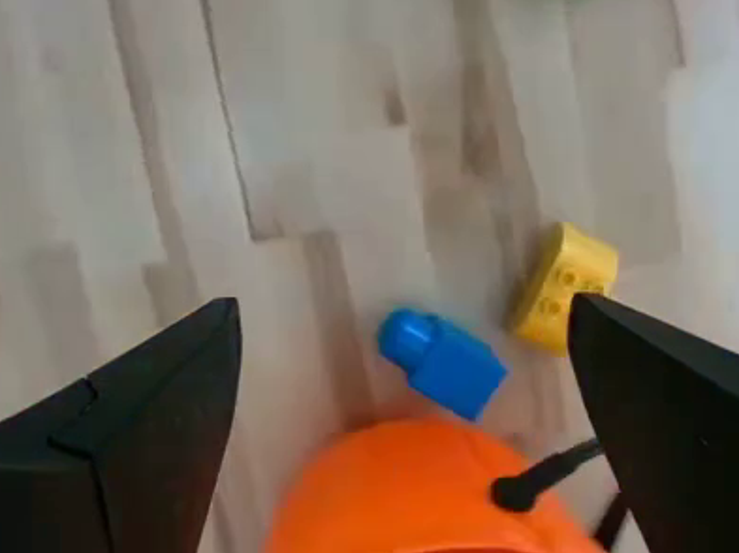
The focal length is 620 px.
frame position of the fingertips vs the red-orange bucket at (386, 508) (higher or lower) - Higher.
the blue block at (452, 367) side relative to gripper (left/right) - Right.
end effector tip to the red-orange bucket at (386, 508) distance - 138mm.
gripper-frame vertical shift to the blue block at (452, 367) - Down: 108mm.
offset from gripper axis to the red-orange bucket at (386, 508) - Left: 1mm; down: 116mm.
